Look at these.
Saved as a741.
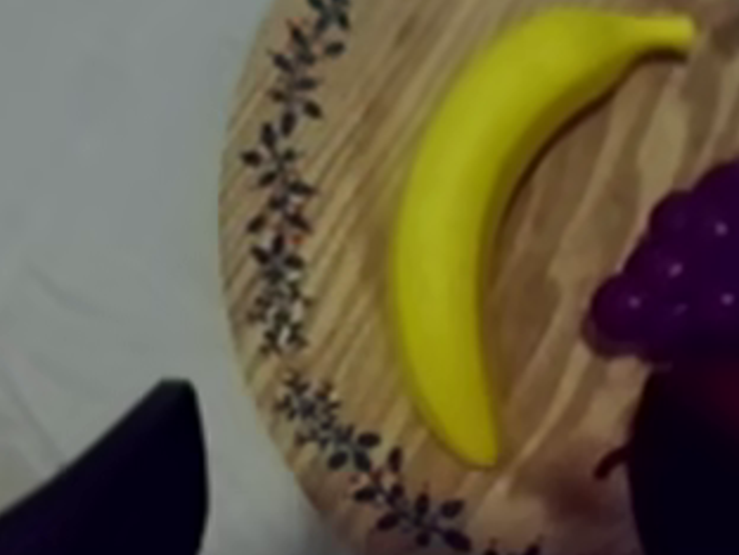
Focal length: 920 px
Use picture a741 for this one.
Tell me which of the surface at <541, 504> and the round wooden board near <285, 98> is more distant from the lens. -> the round wooden board near <285, 98>
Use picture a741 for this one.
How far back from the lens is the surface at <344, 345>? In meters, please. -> about 0.306 m
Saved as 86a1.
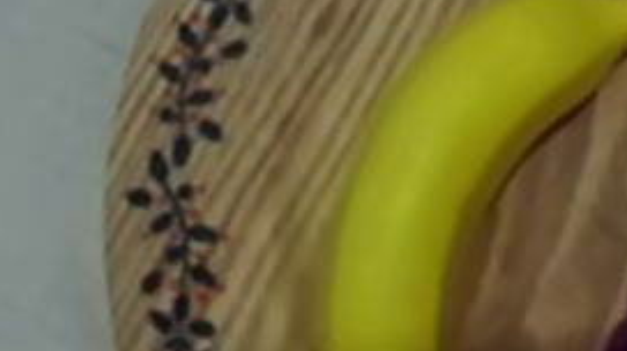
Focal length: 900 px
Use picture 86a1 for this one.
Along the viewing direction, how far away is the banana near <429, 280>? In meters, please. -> about 0.206 m
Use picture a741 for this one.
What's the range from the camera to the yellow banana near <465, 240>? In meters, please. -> about 0.279 m
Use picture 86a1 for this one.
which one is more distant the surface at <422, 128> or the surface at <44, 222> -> the surface at <44, 222>
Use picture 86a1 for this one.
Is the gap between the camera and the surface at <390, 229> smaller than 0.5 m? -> yes
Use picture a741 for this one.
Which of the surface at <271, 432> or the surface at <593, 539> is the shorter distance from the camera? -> the surface at <593, 539>
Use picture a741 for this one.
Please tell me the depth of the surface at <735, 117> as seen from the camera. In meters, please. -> about 0.286 m
